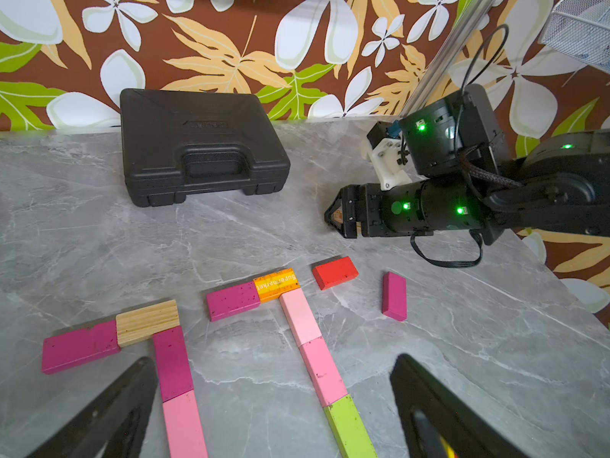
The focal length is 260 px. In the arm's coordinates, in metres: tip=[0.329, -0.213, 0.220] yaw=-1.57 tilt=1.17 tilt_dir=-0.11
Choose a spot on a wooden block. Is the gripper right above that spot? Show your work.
Wooden block: pixel (149, 320)
Going straight down, the gripper lands at: (220, 421)
Error right in the picture ≈ -0.087 m
Error up in the picture ≈ 0.080 m
Picture right, in the arm's axes = (cos(yaw), sin(yaw)) = (cos(-1.57), sin(-1.57)) = (0.001, -1.000)
Picture up, in the arm's axes = (-sin(yaw), cos(yaw)) = (1.000, 0.001)
Move = error right × picture right + error up × picture up = -0.087 × (0.001, -1.000) + 0.080 × (1.000, 0.001) = (0.080, 0.087) m
New position = tip + move = (0.329, -0.213) + (0.080, 0.087) = (0.409, -0.126) m
Length of the move = √(0.080² + 0.087²) = 0.118 m
Lined up (within 0.02 m)? 0.118 ≥ 0.02, so no
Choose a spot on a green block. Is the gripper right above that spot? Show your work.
Green block: pixel (344, 420)
Going straight down, the gripper lands at: (220, 421)
Error right in the picture ≈ 0.124 m
Error up in the picture ≈ 0.001 m
Picture right, in the arm's axes = (cos(yaw), sin(yaw)) = (cos(-1.57), sin(-1.57)) = (0.001, -1.000)
Picture up, in the arm's axes = (-sin(yaw), cos(yaw)) = (1.000, 0.001)
Move = error right × picture right + error up × picture up = 0.124 × (0.001, -1.000) + 0.001 × (1.000, 0.001) = (0.001, -0.124) m
New position = tip + move = (0.329, -0.213) + (0.001, -0.124) = (0.330, -0.337) m
Length of the move = √(0.001² + (-0.124)²) = 0.124 m
Lined up (within 0.02 m)? 0.124 ≥ 0.02, so no
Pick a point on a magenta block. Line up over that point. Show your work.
Magenta block: pixel (77, 347)
Going straight down, the gripper lands at: (220, 421)
Error right in the picture ≈ -0.143 m
Error up in the picture ≈ 0.051 m
Picture right, in the arm's axes = (cos(yaw), sin(yaw)) = (cos(-1.57), sin(-1.57)) = (0.001, -1.000)
Picture up, in the arm's axes = (-sin(yaw), cos(yaw)) = (1.000, 0.001)
Move = error right × picture right + error up × picture up = -0.143 × (0.001, -1.000) + 0.051 × (1.000, 0.001) = (0.051, 0.143) m
New position = tip + move = (0.329, -0.213) + (0.051, 0.143) = (0.380, -0.070) m
Length of the move = √(0.051² + 0.143²) = 0.152 m
Lined up before the move (within 0.02 m)? 0.152 ≥ 0.02, so no
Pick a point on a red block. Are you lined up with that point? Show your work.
Red block: pixel (334, 272)
Going straight down, the gripper lands at: (220, 421)
Error right in the picture ≈ 0.137 m
Error up in the picture ≈ 0.160 m
Picture right, in the arm's axes = (cos(yaw), sin(yaw)) = (cos(-1.57), sin(-1.57)) = (0.001, -1.000)
Picture up, in the arm's axes = (-sin(yaw), cos(yaw)) = (1.000, 0.001)
Move = error right × picture right + error up × picture up = 0.137 × (0.001, -1.000) + 0.160 × (1.000, 0.001) = (0.160, -0.137) m
New position = tip + move = (0.329, -0.213) + (0.160, -0.137) = (0.489, -0.350) m
Length of the move = √(0.160² + (-0.137)²) = 0.211 m
Lined up (within 0.02 m)? 0.211 ≥ 0.02, so no
